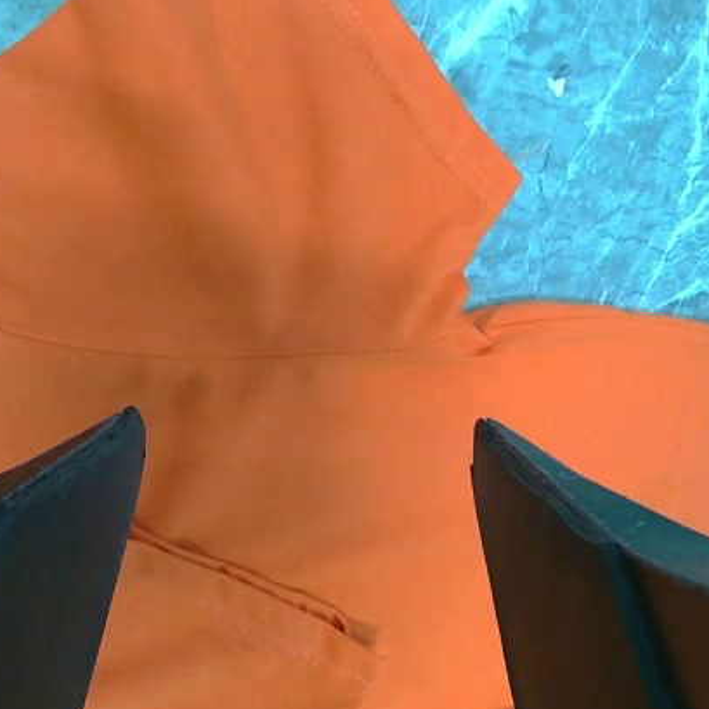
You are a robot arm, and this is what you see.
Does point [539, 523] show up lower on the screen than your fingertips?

yes

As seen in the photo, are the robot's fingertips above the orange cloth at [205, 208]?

no

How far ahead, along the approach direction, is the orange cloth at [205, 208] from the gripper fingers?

3.8in

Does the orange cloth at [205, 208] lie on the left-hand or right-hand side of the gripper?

left

